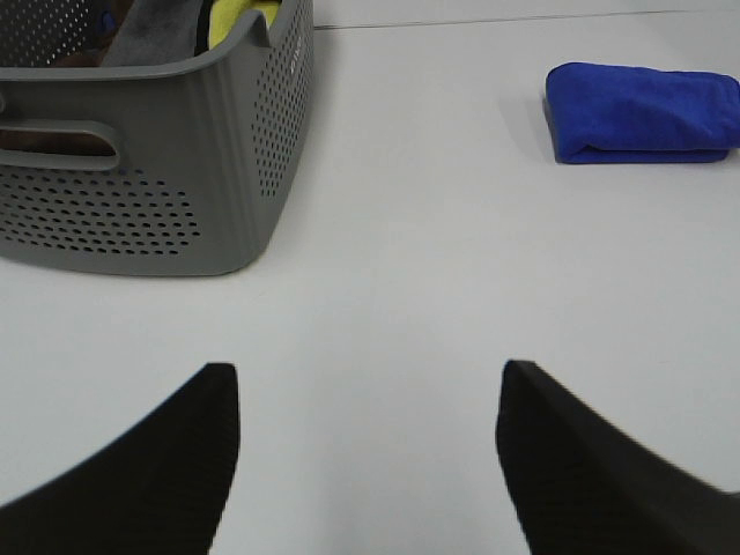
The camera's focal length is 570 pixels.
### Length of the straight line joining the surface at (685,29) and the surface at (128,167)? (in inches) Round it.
26 inches

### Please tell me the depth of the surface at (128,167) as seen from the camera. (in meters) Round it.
0.36 meters

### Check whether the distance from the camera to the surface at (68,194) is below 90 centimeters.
Yes

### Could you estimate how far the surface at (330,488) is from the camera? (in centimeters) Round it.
35 centimeters

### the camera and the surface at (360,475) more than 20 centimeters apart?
Yes

